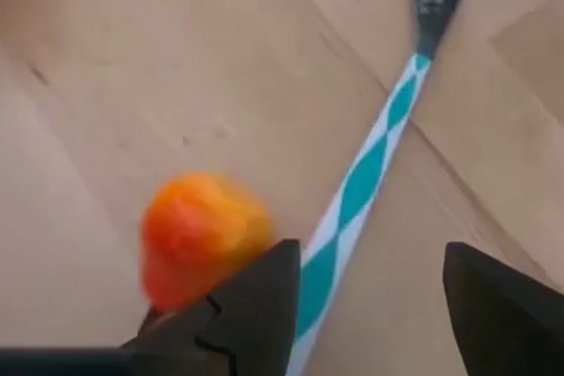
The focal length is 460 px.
**If a perception system reported the orange-red fruit at (194,240)'s side relative to the gripper in the camera view with left and right swapped by a bug, which side would it report, left or right?**
right

**The arm nudges the orange-red fruit at (194,240) directly toward the striped utensil at (363,183). In which image direction does the orange-red fruit at (194,240) move, right or left?**
right

